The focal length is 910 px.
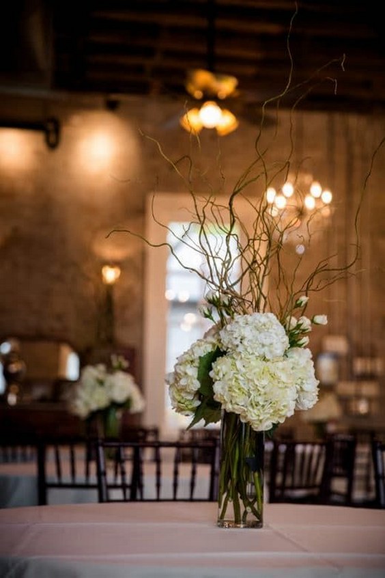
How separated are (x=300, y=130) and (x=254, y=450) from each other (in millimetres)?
9758

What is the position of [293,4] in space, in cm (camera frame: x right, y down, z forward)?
(92, -260, 830)

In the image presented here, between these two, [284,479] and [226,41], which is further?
[226,41]

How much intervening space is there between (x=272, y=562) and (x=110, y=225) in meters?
9.45

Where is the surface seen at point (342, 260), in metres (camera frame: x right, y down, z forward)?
(1.85, -0.35, 11.23)

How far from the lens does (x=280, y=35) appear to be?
955 centimetres

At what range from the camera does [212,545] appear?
1770 mm

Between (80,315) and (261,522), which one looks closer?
(261,522)

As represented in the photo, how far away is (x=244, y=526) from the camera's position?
2.04 meters

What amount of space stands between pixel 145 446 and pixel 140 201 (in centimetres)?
824

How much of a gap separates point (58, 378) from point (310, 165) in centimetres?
407

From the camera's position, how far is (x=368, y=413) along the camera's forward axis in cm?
1096

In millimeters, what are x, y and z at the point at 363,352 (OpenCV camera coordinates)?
(2103, 785, 11172)

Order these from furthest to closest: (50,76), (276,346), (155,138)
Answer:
(155,138)
(50,76)
(276,346)

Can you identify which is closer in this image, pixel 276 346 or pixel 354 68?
pixel 276 346

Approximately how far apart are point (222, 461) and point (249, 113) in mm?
7344

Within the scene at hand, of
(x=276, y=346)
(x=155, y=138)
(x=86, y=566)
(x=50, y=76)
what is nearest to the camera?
(x=86, y=566)

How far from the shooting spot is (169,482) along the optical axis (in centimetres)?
409

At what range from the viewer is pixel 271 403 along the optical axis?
77.8 inches

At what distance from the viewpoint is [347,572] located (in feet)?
5.22

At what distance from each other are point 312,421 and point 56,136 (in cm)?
547

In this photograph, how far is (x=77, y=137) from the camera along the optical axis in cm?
1110

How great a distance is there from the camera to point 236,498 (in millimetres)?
2057
